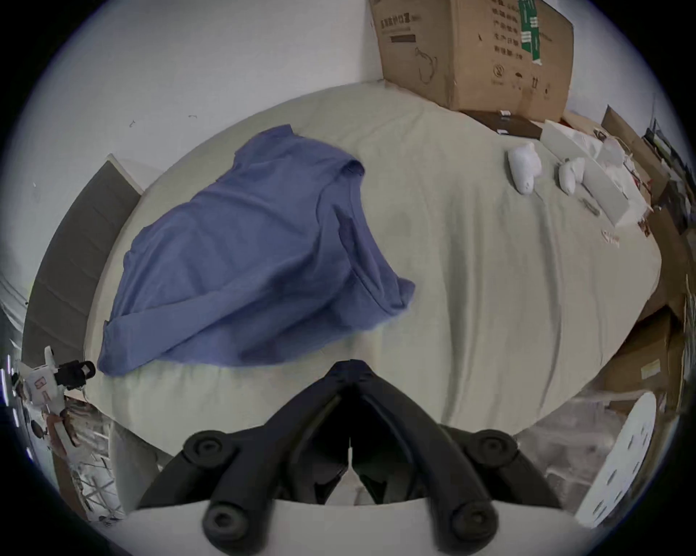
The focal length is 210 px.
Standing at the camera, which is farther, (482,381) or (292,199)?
(292,199)

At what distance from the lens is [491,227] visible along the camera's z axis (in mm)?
193

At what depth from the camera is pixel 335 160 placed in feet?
0.983

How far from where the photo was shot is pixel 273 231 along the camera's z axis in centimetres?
24.6

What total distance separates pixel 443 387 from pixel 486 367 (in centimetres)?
4.1

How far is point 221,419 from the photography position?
0.152 meters

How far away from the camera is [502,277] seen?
16.5 centimetres

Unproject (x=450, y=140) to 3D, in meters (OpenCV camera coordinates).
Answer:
(0.184, -0.249, 0.287)

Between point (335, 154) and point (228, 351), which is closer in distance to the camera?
point (228, 351)

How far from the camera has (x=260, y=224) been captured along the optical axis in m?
0.260

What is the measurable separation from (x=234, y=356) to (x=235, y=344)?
12 mm

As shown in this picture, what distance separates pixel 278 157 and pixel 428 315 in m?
0.391

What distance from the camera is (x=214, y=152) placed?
522mm

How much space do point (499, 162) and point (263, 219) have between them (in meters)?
0.388

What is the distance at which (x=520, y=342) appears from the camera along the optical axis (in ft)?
0.443

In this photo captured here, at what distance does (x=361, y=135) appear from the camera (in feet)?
1.086

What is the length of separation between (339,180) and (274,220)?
0.351 ft

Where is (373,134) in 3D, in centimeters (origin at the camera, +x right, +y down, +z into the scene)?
(4.8, -27.3, 32.7)

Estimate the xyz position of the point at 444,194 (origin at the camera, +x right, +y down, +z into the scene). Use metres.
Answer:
(0.121, -0.104, 0.225)

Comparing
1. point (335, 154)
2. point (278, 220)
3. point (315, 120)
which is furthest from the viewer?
point (315, 120)

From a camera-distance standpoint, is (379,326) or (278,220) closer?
(379,326)

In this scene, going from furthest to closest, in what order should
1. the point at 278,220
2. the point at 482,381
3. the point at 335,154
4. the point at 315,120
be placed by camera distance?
the point at 315,120 > the point at 335,154 > the point at 278,220 > the point at 482,381

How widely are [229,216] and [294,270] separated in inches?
7.25
